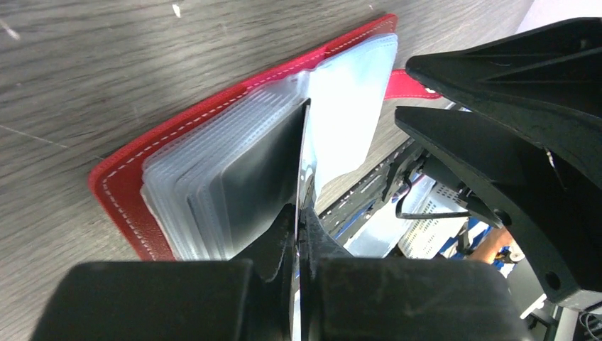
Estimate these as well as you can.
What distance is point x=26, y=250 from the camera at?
~83 mm
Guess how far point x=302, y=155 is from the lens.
~138 mm
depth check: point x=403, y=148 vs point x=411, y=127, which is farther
point x=403, y=148
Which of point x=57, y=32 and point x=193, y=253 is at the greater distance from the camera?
point x=193, y=253
